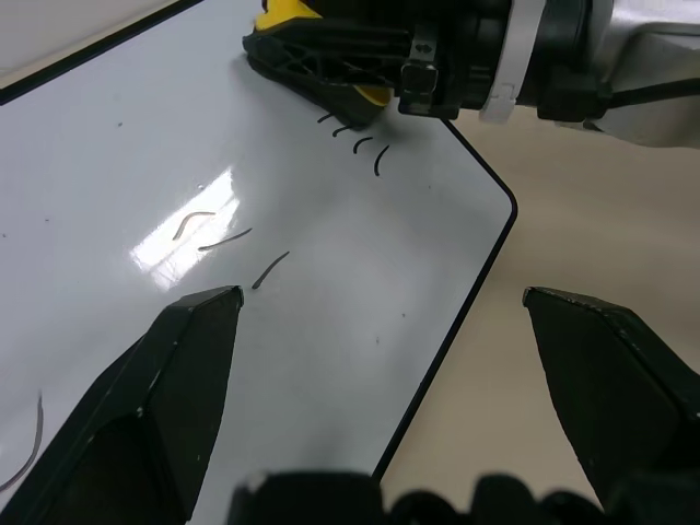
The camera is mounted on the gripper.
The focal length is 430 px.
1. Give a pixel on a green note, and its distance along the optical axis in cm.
I don't see a green note.
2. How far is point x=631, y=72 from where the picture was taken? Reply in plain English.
The range from the camera to point x=631, y=72 is 15.5 cm.
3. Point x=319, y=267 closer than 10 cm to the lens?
no
